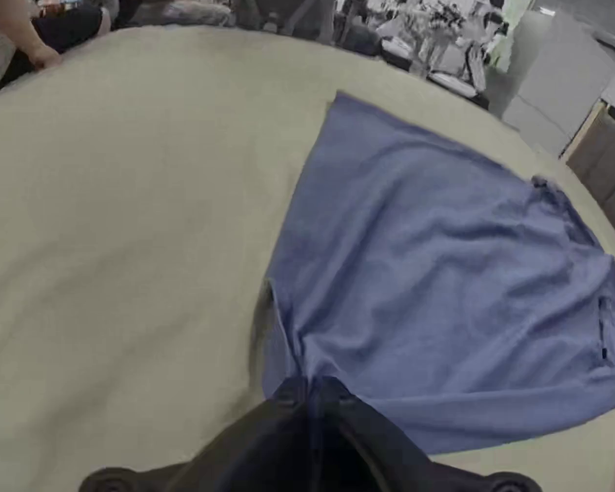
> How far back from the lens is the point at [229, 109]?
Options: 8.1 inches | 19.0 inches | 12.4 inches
12.4 inches
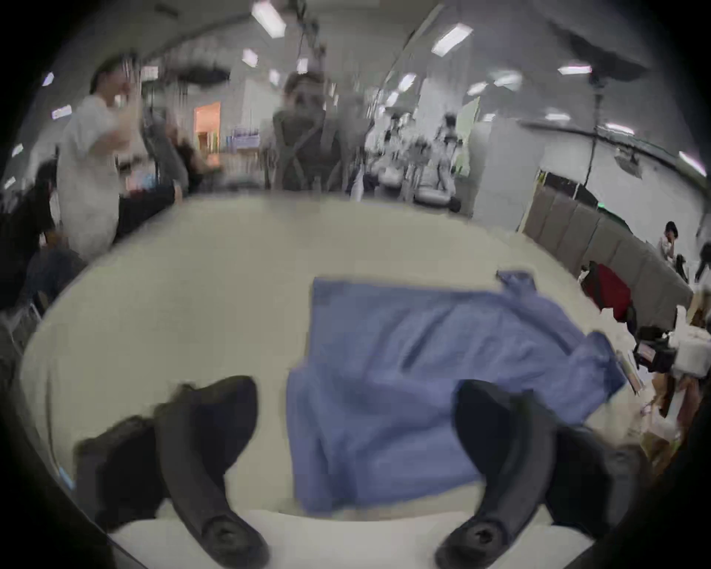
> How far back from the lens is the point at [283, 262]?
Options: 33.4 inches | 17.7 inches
17.7 inches
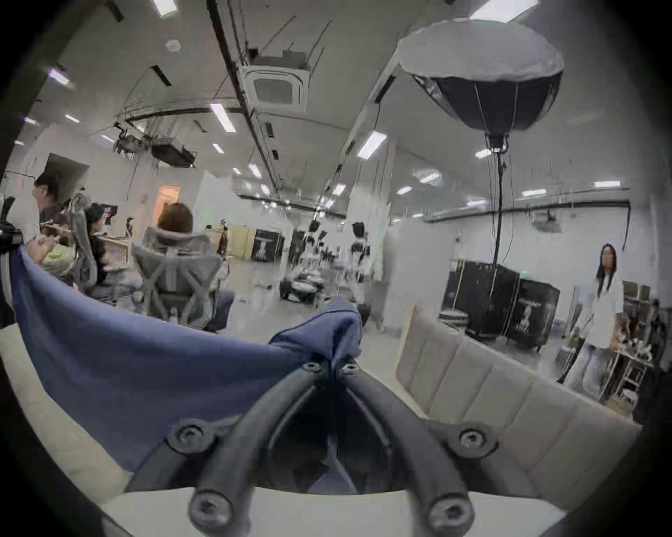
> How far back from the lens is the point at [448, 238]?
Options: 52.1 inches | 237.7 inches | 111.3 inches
111.3 inches
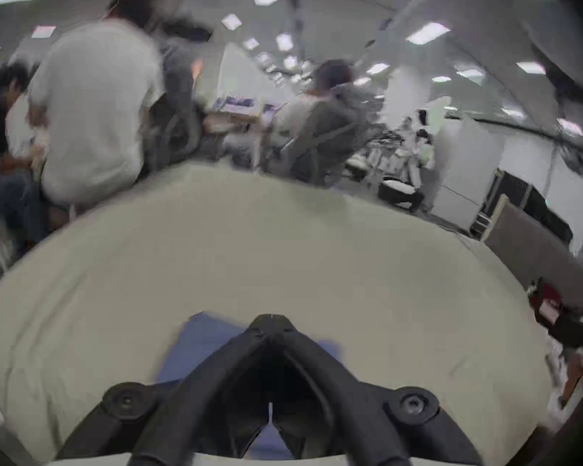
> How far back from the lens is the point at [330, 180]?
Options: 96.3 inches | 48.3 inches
48.3 inches
